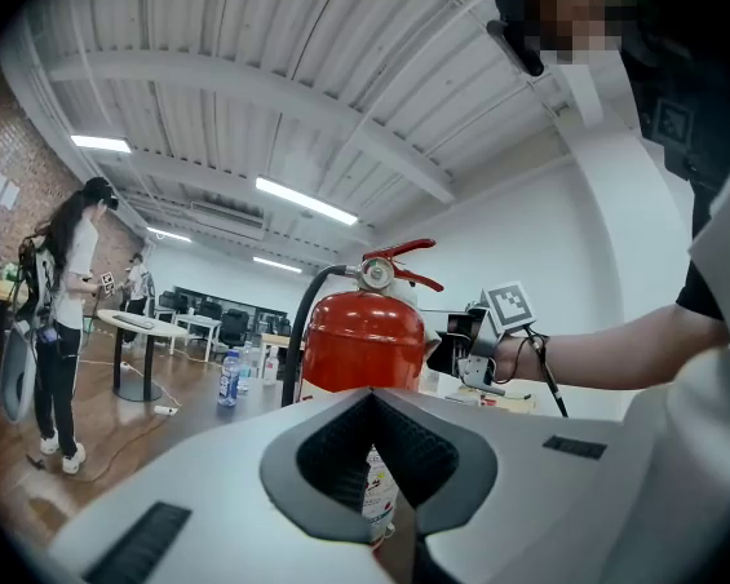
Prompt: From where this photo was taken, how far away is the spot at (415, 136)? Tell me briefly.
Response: Somewhere near 1.67 meters.

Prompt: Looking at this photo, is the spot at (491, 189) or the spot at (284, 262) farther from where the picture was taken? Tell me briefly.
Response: The spot at (284, 262) is farther.

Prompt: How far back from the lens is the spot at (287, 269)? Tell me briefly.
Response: 5.23 meters from the camera.

